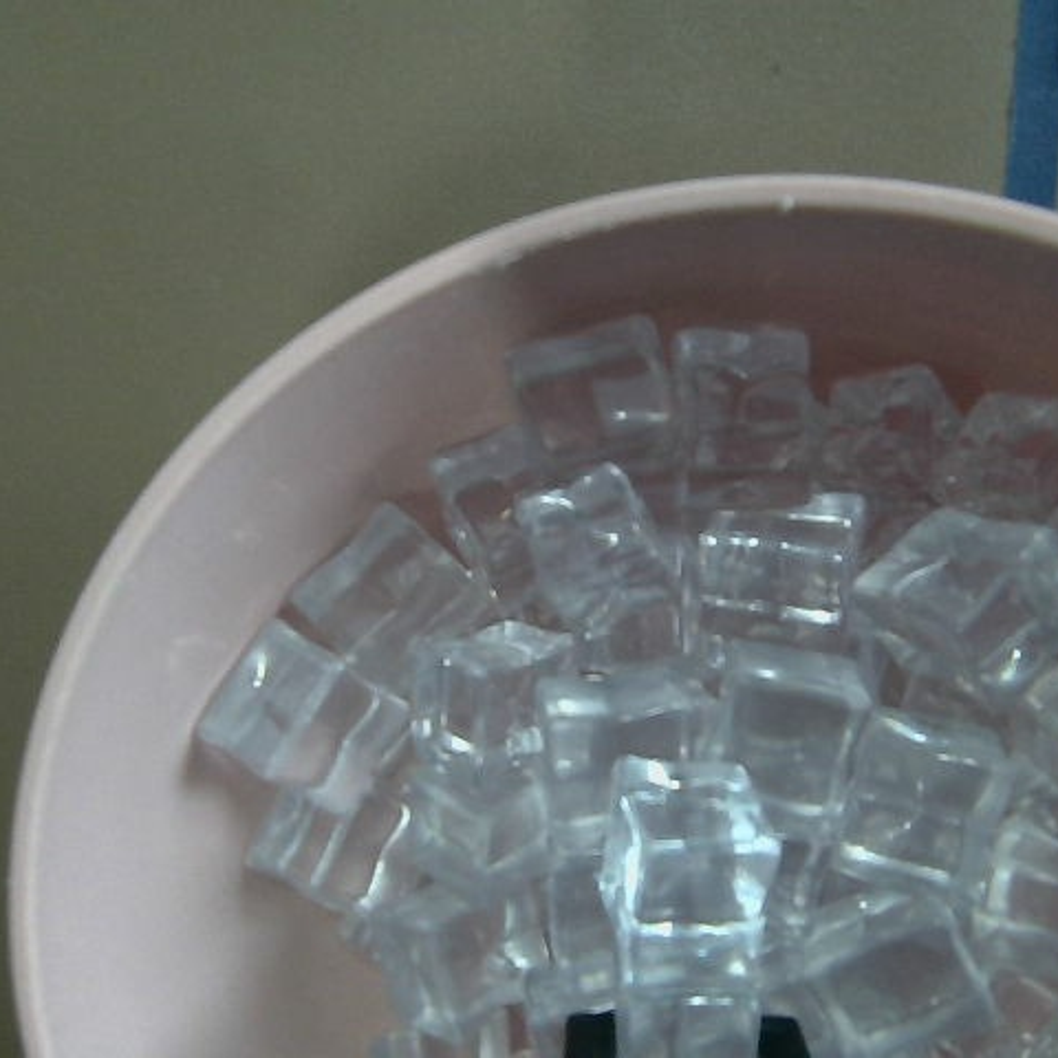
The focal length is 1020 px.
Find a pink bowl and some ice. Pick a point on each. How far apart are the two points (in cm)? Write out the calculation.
Pink bowl: at (155, 953), depth ≈ 15.9 cm
Ice: at (1021, 452), depth ≈ 15.6 cm
Difference across the image ≈ 15.5 cm
Depth difference = 15.9 - 15.6 = 0.3 cm
Straight-line distance = √(difference across the image² + depth difference²) = √(15.5² + 0.3²) = 15.5 cm
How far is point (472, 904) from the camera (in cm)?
17.3
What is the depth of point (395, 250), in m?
0.218
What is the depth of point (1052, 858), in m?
0.156
